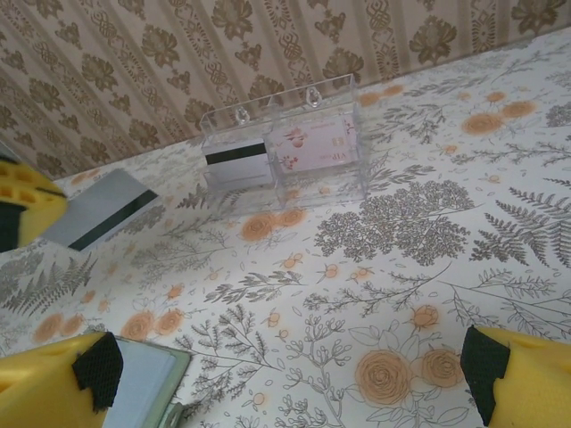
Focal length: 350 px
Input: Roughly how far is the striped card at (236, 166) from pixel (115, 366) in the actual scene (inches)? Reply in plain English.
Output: From the striped card at (236, 166) to pixel (115, 366) it is 14.1 inches.
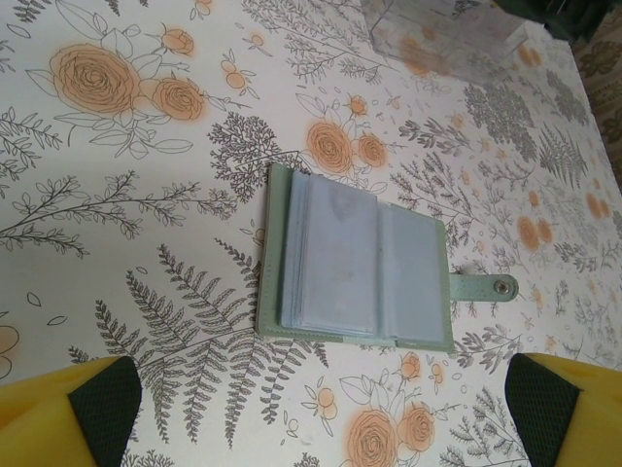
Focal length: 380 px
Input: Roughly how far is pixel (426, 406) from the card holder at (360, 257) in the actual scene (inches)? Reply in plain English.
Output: From pixel (426, 406) to the card holder at (360, 257) it is 4.4 inches.
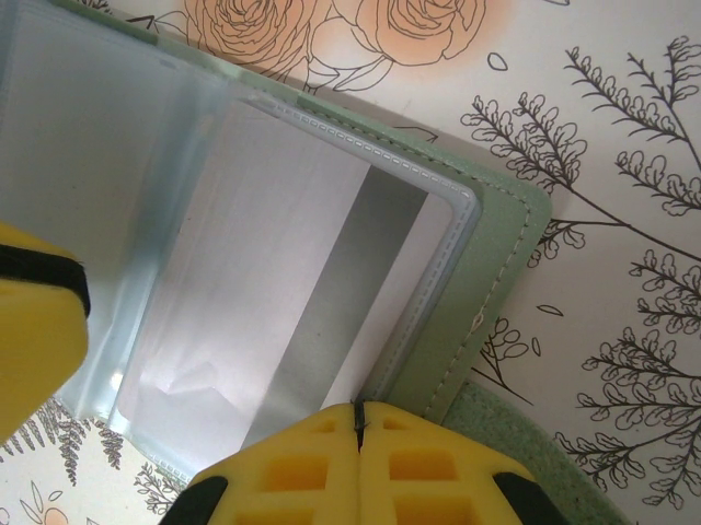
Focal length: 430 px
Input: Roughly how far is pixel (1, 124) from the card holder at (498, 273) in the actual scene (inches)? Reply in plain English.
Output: From pixel (1, 124) to the card holder at (498, 273) it is 5.2 inches.
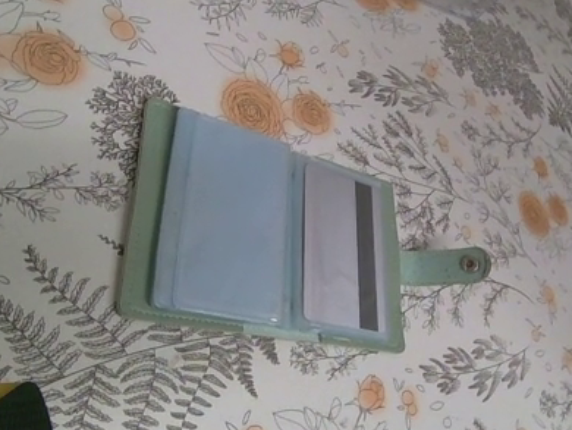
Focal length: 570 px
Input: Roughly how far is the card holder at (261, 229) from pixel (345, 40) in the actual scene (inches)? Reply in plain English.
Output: From the card holder at (261, 229) to pixel (345, 40) it is 6.7 inches.
